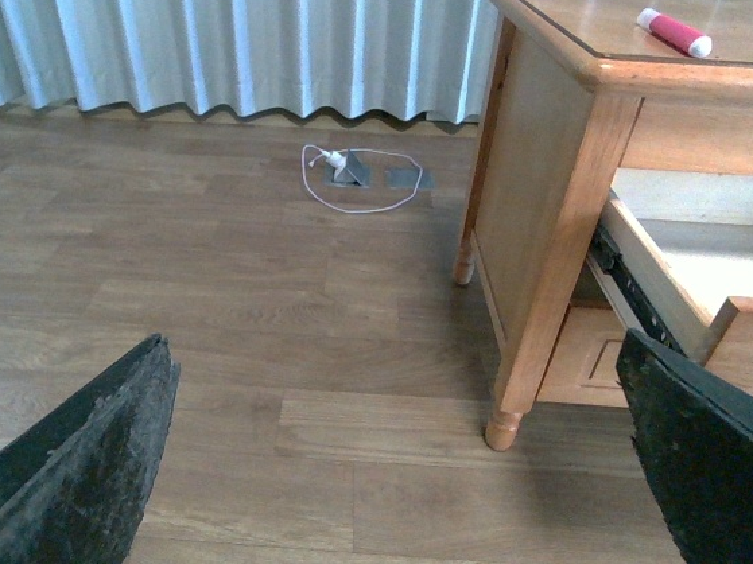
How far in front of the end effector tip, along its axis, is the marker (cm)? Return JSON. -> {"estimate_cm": 36.4}
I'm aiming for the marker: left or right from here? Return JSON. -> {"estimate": "right"}
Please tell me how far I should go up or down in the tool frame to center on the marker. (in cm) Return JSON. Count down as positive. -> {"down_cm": -0.3}
